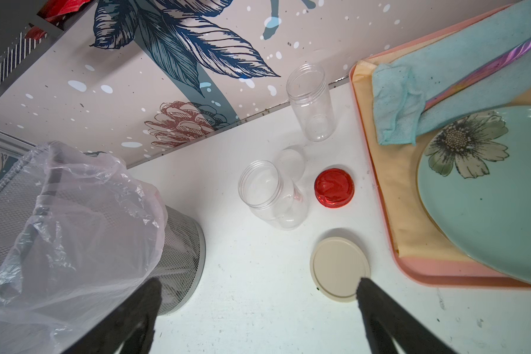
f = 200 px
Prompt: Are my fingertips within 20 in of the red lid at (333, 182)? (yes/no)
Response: yes

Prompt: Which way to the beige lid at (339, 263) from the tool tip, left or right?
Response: right

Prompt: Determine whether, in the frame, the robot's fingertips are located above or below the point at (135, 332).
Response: above

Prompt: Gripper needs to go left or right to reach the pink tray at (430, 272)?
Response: right

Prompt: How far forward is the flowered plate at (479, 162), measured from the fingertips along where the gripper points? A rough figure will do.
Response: around 7 in

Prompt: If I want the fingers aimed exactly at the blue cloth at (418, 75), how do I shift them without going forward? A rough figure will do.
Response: right: 10 in; up: 3 in

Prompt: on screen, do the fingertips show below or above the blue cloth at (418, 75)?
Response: below

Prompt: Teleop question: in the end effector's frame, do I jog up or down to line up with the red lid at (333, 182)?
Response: down

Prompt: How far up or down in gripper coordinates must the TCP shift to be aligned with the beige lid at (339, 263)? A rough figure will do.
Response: down: 6 in

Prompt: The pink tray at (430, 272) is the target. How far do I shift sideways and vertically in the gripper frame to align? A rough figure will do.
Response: right: 8 in; down: 5 in

